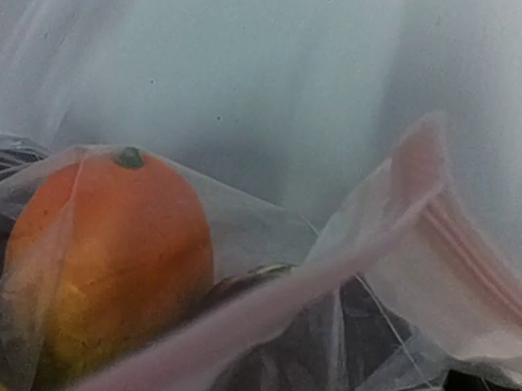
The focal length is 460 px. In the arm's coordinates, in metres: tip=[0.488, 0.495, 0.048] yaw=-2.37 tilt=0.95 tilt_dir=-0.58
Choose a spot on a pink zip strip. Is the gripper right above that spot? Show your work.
Pink zip strip: pixel (479, 276)
Going straight down, the gripper lands at: (349, 361)
Gap right in the image: about 0.044 m
Gap up in the image: about 0.025 m
Image right, in the arm's axes = (cos(yaw), sin(yaw)) = (cos(-2.37), sin(-2.37)) = (-0.717, -0.697)
Image up, in the arm's axes = (-sin(yaw), cos(yaw)) = (0.697, -0.717)
Move = gap right * image right + gap up * image up = 0.044 * (-0.717, -0.697) + 0.025 * (0.697, -0.717) = (-0.014, -0.049) m
New position = tip + move = (0.488, 0.495) + (-0.014, -0.049) = (0.474, 0.446) m
Length of the move = sqrt((-0.014)^2 + (-0.049)^2) = 0.051 m
Lined up (within 0.02 m)? 0.051 >= 0.02, so no
